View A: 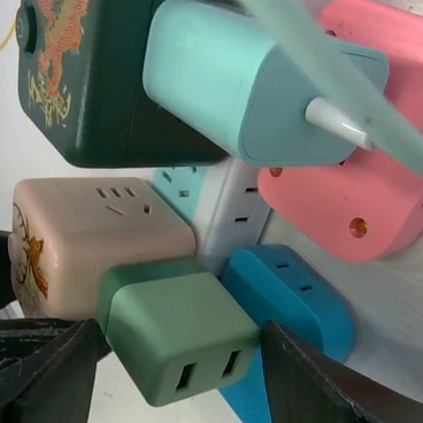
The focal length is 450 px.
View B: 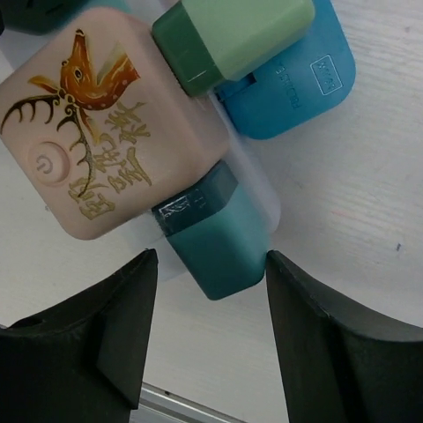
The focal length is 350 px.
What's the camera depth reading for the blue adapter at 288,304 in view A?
It's roughly 15.6 centimeters from the lens.

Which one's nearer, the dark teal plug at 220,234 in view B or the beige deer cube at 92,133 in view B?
Pretty sure it's the beige deer cube.

